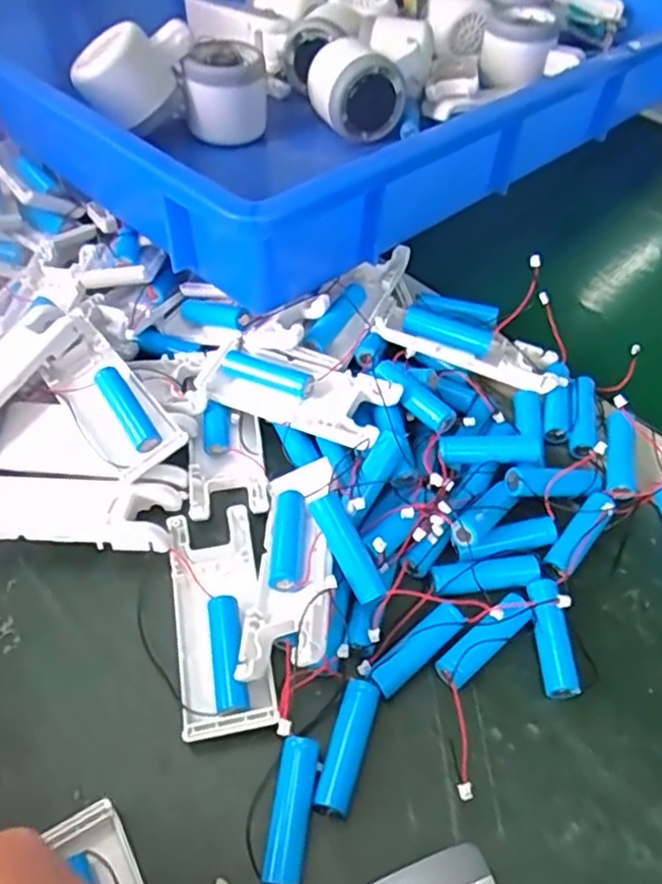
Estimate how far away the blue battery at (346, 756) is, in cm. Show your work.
Edge pixels: (366, 680), (328, 812)
True size ~ 5.6 cm
Apparent size = sqrt((366 - 328)**2 + (812 - 680)**2) = 137 px
Focal length ~ 690 px
Distance = focal length * true size / apparent size = 690 * 5.6 / 137 = 28.2 cm
